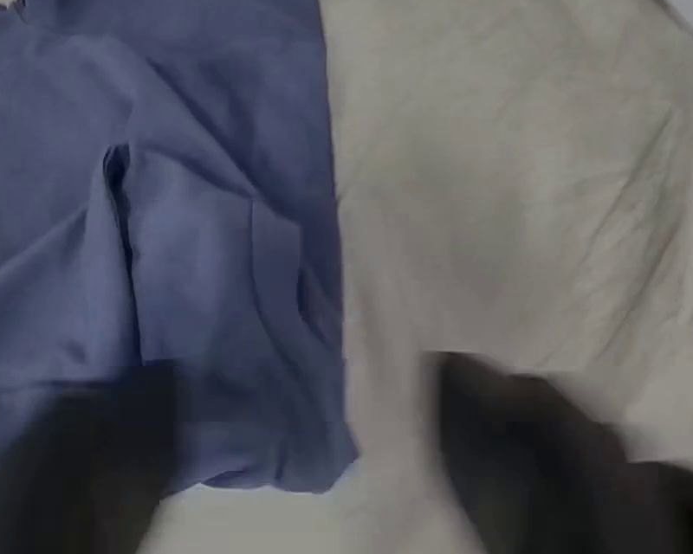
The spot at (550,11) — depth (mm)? 215 mm
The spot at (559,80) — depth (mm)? 203 mm
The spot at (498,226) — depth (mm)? 187 mm
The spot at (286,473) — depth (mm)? 162 mm
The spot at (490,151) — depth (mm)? 197 mm
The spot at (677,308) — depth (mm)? 168 mm
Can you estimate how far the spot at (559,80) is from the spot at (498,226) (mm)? 81 mm
